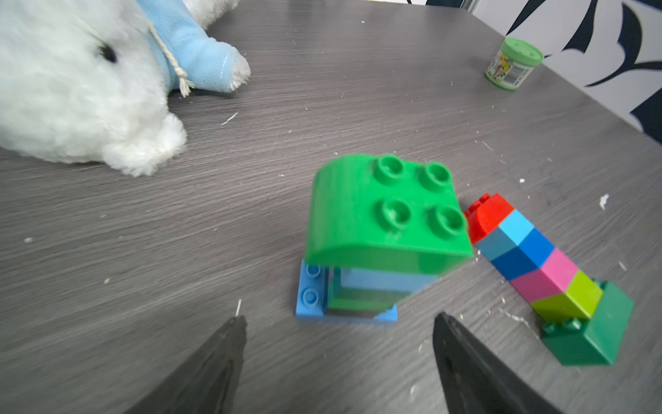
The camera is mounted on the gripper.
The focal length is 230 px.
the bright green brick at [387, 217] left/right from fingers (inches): right: 0.5
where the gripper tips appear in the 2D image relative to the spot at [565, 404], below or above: above
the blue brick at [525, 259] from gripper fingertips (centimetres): 16.5
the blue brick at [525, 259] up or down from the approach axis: down
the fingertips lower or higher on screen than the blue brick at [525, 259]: lower
